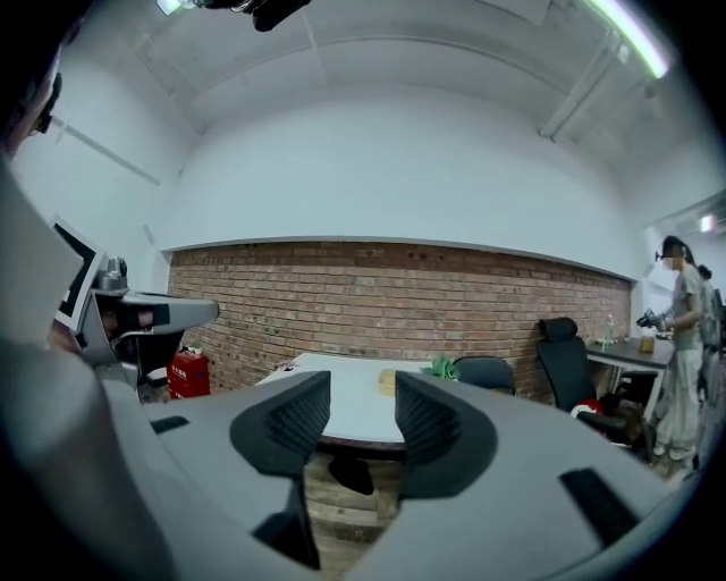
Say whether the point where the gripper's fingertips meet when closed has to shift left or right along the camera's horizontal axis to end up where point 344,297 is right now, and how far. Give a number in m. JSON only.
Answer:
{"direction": "left", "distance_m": 0.098}

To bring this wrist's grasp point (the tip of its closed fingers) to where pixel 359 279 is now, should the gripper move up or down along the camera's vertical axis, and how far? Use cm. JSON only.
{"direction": "up", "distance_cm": 10.7}

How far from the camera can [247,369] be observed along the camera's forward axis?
1.014 metres

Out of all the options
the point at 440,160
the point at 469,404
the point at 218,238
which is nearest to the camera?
the point at 469,404

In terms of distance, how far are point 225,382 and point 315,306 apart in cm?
101.9

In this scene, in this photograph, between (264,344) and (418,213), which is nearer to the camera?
(418,213)

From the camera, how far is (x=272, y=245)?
3.520 ft

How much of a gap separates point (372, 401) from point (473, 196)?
1.153 metres

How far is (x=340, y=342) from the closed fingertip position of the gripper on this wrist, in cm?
90.7

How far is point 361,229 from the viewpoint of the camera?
87.2 centimetres

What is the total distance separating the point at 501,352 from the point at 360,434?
102.0 centimetres

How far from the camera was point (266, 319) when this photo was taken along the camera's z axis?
1030 mm

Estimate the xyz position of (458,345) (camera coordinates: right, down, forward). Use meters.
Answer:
(0.566, 0.333, 0.899)

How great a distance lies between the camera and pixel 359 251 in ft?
3.310

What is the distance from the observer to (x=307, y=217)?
2.971 feet

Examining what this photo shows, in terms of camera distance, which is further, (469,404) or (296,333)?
(296,333)

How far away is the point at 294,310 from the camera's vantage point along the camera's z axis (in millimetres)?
1016

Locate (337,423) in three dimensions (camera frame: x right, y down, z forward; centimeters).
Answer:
(-6.6, 36.2, 38.6)

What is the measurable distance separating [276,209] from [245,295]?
623 millimetres

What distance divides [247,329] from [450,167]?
5.582 feet

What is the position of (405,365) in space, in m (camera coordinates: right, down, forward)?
(0.231, 0.411, 0.851)

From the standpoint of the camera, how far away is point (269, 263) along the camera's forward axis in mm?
1065

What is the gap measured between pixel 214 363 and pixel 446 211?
6.376 feet

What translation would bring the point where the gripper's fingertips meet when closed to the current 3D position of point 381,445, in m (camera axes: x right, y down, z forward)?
(0.055, 0.330, 0.224)

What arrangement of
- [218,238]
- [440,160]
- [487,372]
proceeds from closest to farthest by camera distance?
1. [487,372]
2. [440,160]
3. [218,238]

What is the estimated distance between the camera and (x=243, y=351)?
40.50 inches
